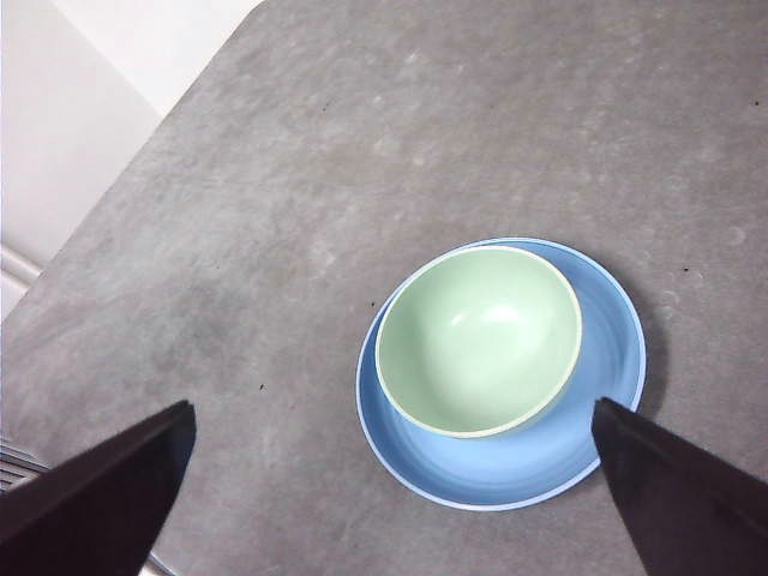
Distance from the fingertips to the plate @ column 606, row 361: 27.1 cm.
